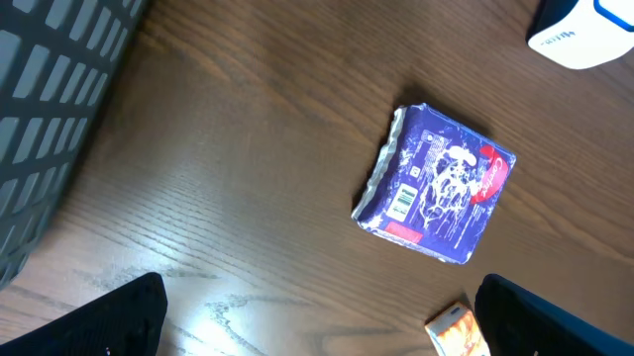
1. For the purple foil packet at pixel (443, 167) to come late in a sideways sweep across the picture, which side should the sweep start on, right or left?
Left
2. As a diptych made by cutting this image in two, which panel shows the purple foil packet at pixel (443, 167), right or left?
Right
